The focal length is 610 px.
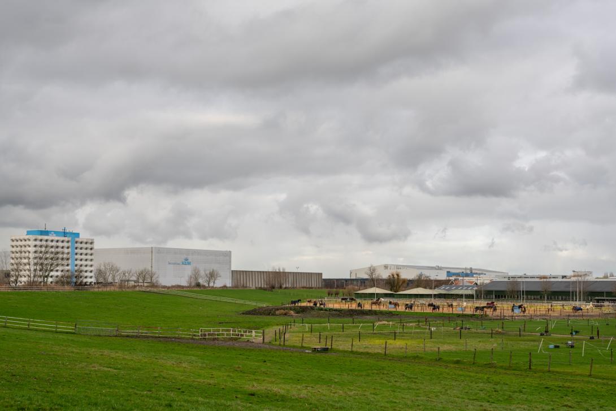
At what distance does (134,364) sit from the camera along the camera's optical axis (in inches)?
1462

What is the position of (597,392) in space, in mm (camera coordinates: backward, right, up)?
(-34438, 16362, -10556)

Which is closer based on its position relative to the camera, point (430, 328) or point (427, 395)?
point (427, 395)

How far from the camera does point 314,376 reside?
37750mm

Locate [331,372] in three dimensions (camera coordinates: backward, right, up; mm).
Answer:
(-39750, 1532, -10929)

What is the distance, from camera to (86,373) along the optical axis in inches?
1250

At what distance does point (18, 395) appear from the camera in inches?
975

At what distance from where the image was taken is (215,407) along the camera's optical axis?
2605 cm

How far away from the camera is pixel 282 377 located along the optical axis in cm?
3656

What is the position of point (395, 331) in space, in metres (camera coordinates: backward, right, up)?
(-71.38, 10.24, -14.72)

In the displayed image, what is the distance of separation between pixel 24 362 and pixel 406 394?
21.3 meters

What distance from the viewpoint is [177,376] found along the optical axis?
3362 centimetres

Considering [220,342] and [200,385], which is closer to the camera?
[200,385]

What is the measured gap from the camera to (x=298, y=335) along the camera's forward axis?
7006 cm

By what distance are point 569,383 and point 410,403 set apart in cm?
1333

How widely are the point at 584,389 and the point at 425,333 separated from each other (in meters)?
35.9

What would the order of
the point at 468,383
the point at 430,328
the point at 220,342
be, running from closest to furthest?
1. the point at 468,383
2. the point at 220,342
3. the point at 430,328

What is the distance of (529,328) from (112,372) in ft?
201

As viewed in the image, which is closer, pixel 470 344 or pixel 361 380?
pixel 361 380

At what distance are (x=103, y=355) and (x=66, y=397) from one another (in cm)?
1627

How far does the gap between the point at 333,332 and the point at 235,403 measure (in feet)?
154

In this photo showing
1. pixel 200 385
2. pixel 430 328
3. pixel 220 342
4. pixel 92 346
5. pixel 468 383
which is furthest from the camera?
pixel 430 328

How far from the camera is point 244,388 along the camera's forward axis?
31.6 metres
